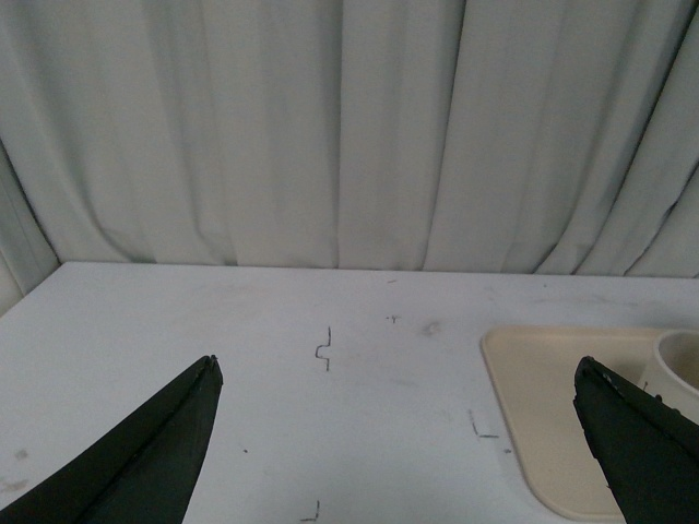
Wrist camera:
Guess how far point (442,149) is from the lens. approx. 505 millimetres
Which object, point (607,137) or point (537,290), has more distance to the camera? point (537,290)
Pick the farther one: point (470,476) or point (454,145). point (454,145)
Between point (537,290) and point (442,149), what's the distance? approx. 236 millimetres
